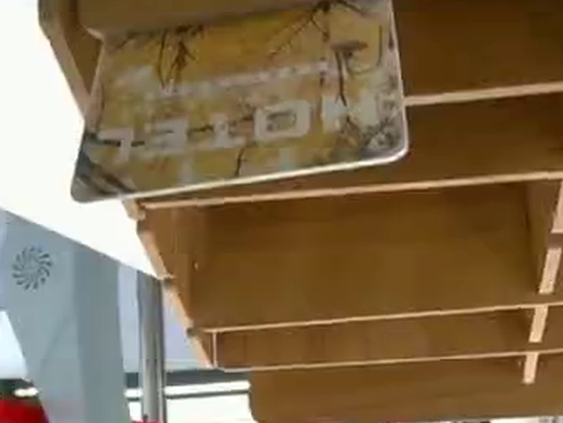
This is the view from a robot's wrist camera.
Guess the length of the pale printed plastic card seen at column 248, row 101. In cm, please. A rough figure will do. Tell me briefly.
Estimated 6cm.

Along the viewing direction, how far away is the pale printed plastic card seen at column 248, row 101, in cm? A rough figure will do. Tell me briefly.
I'd say 13cm.

